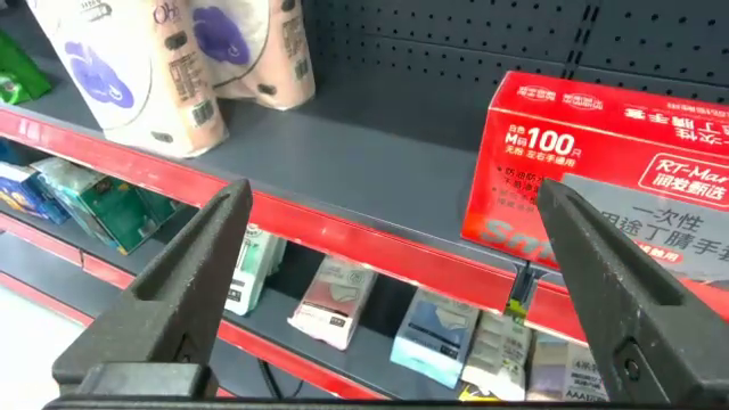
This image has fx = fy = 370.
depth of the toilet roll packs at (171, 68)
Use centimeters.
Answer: 34.4 centimeters
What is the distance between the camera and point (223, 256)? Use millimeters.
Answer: 107 millimeters
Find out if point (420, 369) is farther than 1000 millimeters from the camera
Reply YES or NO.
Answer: NO
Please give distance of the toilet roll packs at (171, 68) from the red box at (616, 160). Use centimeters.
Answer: 35.9 centimeters
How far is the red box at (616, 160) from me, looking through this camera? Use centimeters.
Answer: 21.6 centimeters
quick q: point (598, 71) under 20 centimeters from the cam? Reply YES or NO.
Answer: NO
